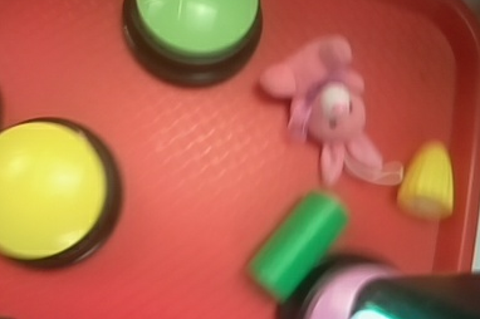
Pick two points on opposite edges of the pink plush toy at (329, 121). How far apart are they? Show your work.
Actual size: about 8.6 cm
Endpoints: (298, 50), (353, 175)
Apparent size = sqrt((353 - 298)^2 + (175 - 50)^2) = 137 px
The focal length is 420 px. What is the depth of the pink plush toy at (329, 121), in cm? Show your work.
Depth = focal length * actual size / apparent size = 420 * 8.6 / 137 = 26.4 cm
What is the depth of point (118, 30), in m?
0.263
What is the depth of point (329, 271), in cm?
23.6
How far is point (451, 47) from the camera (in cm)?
28.8
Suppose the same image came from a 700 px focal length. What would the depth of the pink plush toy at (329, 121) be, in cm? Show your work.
Depth = focal length * actual size / apparent size = 700 * 8.6 / 137 = 43.9 cm
